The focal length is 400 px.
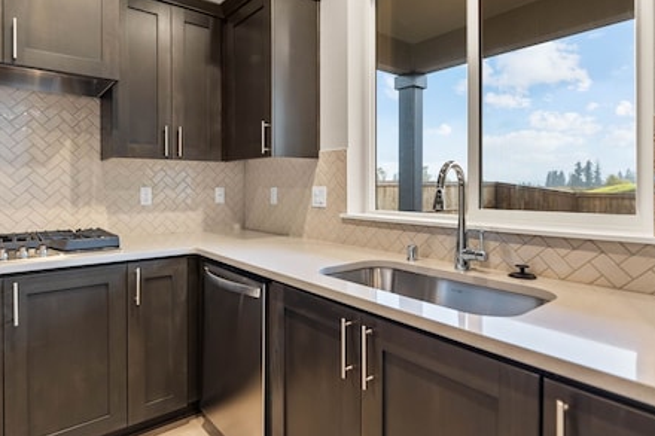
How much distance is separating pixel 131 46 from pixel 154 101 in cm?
32

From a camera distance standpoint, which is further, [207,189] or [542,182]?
[207,189]

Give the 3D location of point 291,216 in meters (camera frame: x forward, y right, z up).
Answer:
(2.63, -0.25, 0.02)

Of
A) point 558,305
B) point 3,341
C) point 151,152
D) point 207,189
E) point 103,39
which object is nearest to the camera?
point 558,305

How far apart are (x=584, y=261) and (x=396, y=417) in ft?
2.68

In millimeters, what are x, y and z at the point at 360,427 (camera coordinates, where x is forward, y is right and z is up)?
(1269, 93, -633)

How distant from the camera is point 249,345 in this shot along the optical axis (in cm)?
172

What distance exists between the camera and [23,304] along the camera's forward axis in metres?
1.60

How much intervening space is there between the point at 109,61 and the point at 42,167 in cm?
79

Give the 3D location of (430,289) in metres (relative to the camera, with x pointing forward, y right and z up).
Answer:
(1.68, 0.41, -0.28)

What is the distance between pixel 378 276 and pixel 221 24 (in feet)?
6.24

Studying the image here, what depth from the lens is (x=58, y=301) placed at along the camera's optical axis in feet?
5.55

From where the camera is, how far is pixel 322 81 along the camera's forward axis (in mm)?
2326

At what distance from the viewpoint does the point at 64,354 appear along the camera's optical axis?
173cm

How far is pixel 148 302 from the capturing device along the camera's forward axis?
6.40 ft

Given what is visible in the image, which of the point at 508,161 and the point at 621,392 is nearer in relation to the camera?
the point at 621,392

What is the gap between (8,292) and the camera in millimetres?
1553

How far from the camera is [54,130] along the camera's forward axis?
85.5 inches

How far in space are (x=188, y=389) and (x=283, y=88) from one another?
1.71m

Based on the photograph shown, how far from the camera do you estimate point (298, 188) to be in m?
2.56

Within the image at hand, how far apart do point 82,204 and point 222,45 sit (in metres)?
1.34

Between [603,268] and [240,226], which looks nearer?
[603,268]

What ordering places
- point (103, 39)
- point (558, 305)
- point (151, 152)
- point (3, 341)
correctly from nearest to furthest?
point (558, 305), point (3, 341), point (103, 39), point (151, 152)
